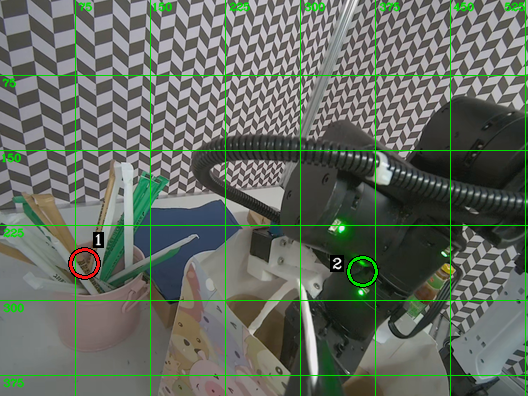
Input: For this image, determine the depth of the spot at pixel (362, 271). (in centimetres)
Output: 16.3 centimetres
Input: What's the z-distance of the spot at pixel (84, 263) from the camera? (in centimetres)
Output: 30.8 centimetres
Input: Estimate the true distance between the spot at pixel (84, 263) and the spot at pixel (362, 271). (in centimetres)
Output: 31.1 centimetres
